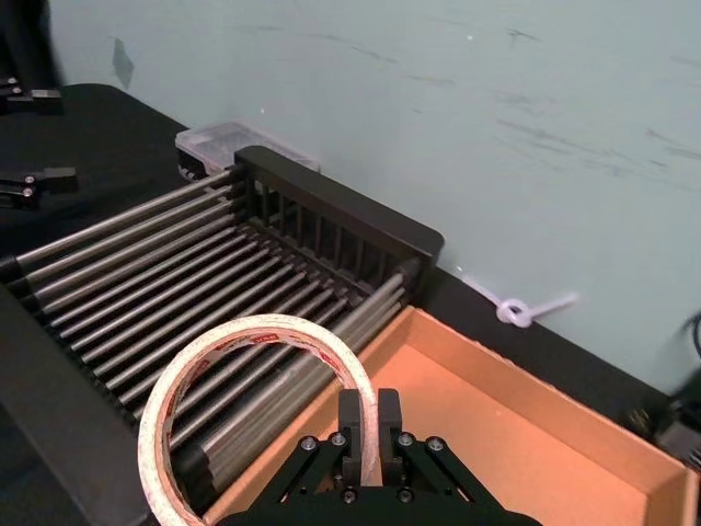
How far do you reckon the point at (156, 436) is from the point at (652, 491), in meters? Around 0.296 m.
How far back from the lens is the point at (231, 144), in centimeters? Around 50.1 cm.
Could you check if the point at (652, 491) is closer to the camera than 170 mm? No.
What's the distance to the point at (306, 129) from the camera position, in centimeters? Around 47.7 cm.
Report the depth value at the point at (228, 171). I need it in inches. Around 15.5 in.
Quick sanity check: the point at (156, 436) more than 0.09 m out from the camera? Yes.
